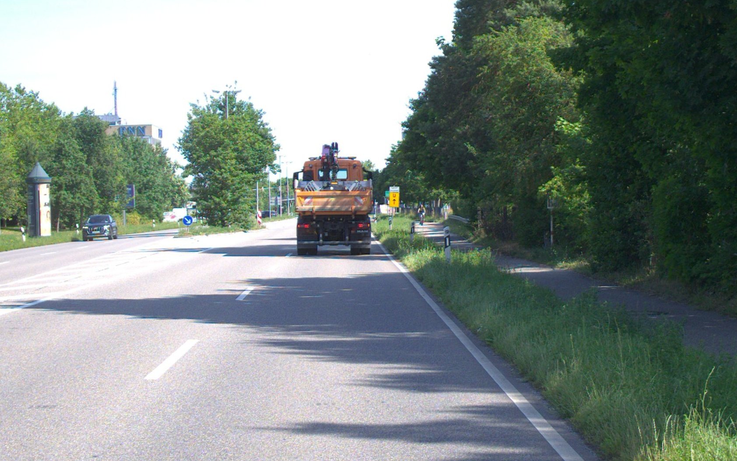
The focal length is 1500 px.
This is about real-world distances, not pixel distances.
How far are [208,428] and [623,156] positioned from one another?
2153cm

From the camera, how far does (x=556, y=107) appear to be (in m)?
45.0

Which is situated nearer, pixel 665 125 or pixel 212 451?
pixel 212 451

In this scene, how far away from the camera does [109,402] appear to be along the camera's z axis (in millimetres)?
11559

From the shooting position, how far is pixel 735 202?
21.8m

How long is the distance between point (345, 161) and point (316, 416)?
38.3 meters

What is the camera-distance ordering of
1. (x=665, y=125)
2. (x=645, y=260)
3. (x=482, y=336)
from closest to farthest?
(x=482, y=336)
(x=665, y=125)
(x=645, y=260)

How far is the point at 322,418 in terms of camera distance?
1073cm

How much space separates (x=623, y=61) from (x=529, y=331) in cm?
851

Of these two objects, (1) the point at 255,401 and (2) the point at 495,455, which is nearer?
(2) the point at 495,455

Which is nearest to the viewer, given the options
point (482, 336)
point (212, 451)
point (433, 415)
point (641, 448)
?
point (641, 448)

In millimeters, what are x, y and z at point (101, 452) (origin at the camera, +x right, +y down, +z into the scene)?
(-1663, 1370, 9332)

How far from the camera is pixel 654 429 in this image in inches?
341

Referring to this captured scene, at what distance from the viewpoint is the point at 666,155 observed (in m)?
28.1

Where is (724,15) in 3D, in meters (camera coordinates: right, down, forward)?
(4.46, -2.68, 18.78)

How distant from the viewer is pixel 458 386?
41.9 feet

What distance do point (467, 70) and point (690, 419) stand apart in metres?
44.1

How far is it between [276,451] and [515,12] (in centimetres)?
4213

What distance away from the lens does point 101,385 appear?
1281cm

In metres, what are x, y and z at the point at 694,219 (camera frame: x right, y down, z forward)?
(5.46, -0.19, 25.11)

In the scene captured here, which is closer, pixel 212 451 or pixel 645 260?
pixel 212 451

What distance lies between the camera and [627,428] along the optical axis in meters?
9.14

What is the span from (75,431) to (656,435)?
12.8ft
